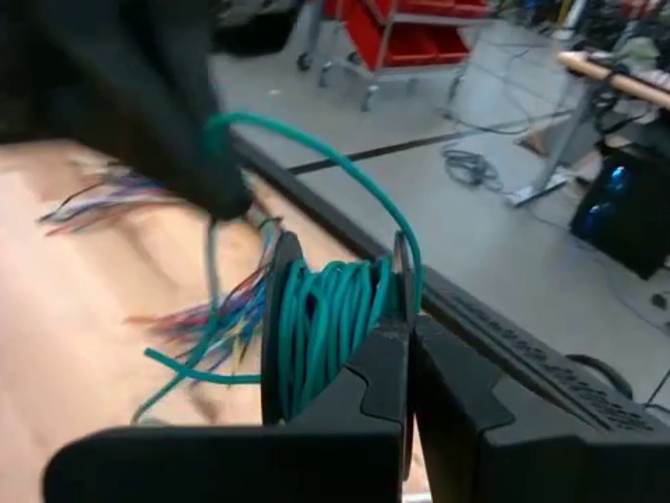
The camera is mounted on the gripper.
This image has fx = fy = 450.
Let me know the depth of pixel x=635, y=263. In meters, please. 2.113 m.
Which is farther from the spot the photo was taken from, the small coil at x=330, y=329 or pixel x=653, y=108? The farther one is pixel x=653, y=108.
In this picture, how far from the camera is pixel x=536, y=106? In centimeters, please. About 382.7 cm from the camera.
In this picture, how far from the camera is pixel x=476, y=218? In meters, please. Estimated at 2.209 m.
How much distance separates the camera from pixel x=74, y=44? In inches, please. Close to 4.8 in.
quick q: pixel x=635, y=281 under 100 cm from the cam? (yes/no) No.
